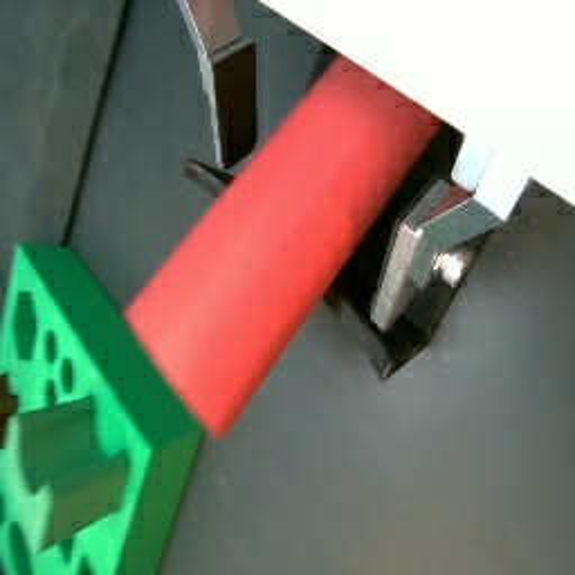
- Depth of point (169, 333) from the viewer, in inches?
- 4.5 inches
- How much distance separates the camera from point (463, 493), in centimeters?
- 17.4 centimeters
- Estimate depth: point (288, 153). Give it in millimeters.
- 132 millimeters
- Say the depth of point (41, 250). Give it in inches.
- 13.5 inches
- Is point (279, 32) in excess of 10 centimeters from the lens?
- Yes
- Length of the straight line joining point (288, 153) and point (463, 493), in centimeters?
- 15.0 centimeters
